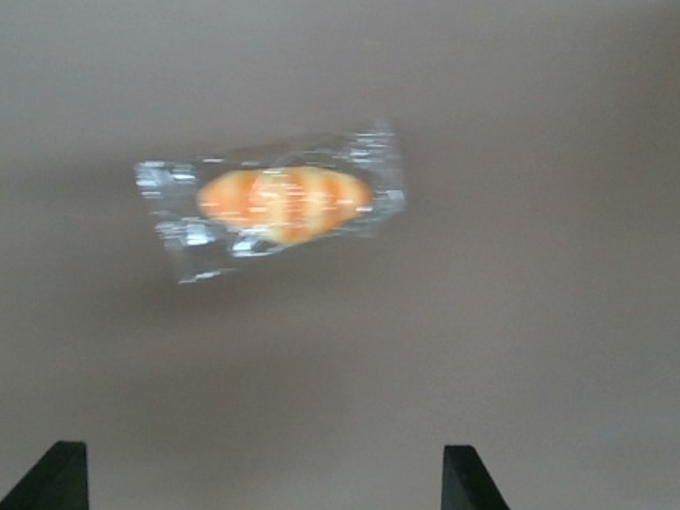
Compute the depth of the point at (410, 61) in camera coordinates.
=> 49.5 cm
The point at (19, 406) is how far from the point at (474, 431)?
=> 43.3 cm
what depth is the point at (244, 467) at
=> 58.5 cm
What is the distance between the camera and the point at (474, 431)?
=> 62.7 cm
